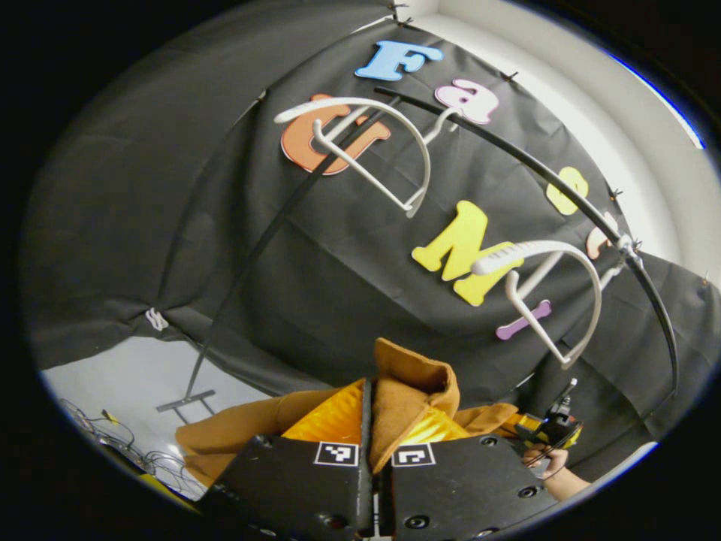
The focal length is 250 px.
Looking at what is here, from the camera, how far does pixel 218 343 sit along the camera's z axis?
924mm

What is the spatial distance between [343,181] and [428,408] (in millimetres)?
675

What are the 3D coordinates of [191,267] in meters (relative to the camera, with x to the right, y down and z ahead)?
(-0.649, -0.015, 0.758)

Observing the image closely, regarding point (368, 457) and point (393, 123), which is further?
point (393, 123)

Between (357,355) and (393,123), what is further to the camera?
(357,355)

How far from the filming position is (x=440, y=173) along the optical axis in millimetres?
642

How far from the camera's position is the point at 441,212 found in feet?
2.188

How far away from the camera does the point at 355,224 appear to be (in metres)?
0.688

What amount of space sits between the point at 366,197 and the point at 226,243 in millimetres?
510

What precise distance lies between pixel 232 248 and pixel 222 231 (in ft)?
0.251

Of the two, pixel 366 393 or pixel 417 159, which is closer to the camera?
pixel 366 393

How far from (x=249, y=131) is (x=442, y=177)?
25.28 inches

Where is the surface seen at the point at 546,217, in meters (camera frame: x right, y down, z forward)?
(0.634, -0.214, 0.628)

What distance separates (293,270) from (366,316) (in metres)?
0.293

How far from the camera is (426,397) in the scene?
0.100m

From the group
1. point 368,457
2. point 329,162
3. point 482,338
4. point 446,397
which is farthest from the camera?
point 482,338

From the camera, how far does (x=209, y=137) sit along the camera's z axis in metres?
0.516

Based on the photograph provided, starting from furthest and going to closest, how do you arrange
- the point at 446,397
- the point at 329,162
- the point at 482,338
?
the point at 482,338 > the point at 329,162 > the point at 446,397

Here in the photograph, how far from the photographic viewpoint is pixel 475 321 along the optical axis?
75.8 centimetres

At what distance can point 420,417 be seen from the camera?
0.081 metres

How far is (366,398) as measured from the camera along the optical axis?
103 millimetres

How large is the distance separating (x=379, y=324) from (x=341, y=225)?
0.387 meters

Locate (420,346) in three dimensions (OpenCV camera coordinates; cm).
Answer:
(21.6, 31.4, 81.2)
